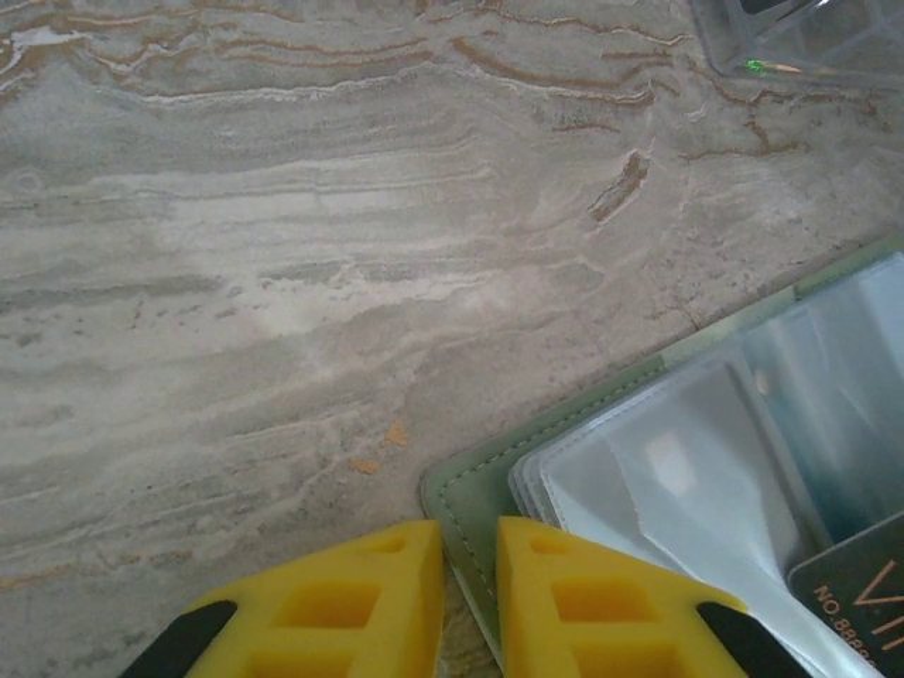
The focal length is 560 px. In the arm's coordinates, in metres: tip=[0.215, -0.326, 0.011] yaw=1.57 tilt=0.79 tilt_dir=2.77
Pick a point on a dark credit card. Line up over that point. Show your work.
Dark credit card: at (852, 585)
Going straight down, the gripper lands at: (461, 547)
Error right in the picture ≈ 0.074 m
Error up in the picture ≈ -0.008 m
Picture right, in the arm's axes = (cos(yaw), sin(yaw)) = (cos(1.57), sin(1.57)) = (0.001, 1.000)
Picture up, in the arm's axes = (-sin(yaw), cos(yaw)) = (-1.000, 0.001)
Move = error right × picture right + error up × picture up = 0.074 × (0.001, 1.000) + (-0.008) × (-1.000, 0.001) = (0.008, 0.074) m
Goal = tip + move = (0.215, -0.326) + (0.008, 0.074) = (0.223, -0.252) m
Length of the move = √(0.008² + 0.074²) = 0.074 m
Lined up before the move (within 0.02 m)? 0.074 ≥ 0.02, so no
